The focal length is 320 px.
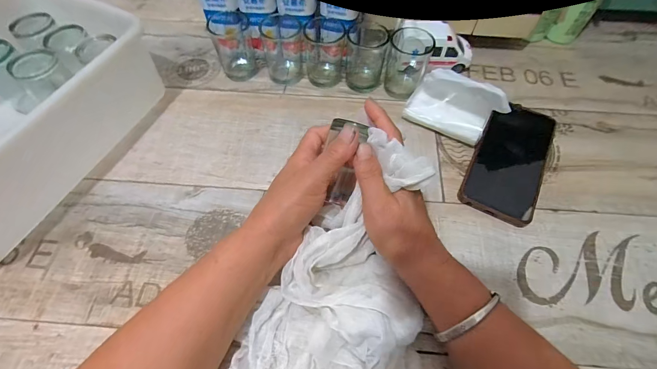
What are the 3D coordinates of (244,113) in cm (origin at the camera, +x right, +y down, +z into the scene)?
(-10.9, -9.2, 41.8)

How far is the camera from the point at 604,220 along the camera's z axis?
34.5 cm

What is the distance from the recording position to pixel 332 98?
431mm

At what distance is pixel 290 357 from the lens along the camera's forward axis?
0.276 meters

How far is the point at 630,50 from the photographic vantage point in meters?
0.464

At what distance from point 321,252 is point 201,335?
106 millimetres

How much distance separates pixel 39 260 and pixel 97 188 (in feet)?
0.288

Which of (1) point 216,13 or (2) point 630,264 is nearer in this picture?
(2) point 630,264

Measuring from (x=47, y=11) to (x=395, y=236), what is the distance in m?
0.487

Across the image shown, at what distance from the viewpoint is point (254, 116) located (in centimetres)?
41.6

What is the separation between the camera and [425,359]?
280mm

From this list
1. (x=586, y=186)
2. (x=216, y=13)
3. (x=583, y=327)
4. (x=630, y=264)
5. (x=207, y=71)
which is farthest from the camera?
(x=207, y=71)

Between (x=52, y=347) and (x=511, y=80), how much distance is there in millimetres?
601

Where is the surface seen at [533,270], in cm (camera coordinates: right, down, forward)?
(20.2, 8.5, 31.9)

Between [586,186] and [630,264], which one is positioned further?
[586,186]

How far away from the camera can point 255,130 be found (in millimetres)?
406

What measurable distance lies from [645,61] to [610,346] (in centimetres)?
41.2

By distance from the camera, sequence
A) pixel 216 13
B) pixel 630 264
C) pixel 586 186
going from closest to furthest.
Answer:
pixel 630 264 → pixel 586 186 → pixel 216 13

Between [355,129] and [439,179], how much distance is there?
0.164m

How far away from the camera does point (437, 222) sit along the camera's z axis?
1.126 ft

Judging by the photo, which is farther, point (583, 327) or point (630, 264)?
point (630, 264)

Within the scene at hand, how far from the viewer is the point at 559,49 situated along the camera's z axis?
47.6cm

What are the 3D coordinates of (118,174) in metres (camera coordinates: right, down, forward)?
(-0.243, -0.012, 0.374)
